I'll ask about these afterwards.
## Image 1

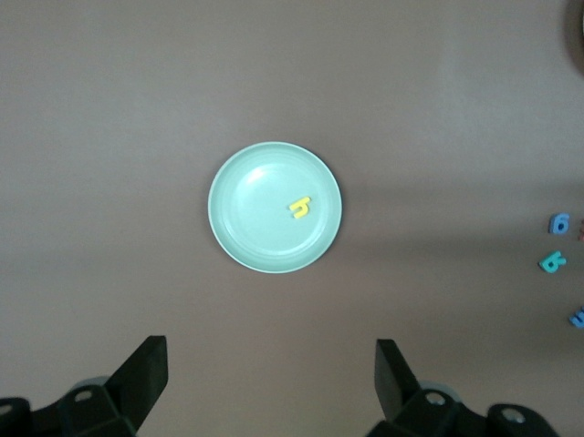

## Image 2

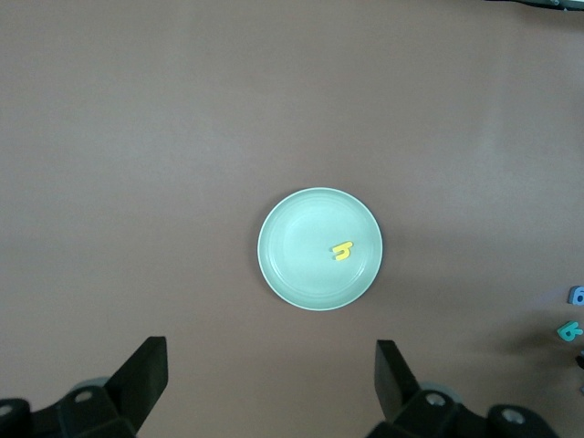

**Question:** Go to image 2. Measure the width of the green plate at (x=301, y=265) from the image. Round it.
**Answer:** 20 cm

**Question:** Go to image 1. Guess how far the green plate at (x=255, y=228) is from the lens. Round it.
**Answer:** 56 cm

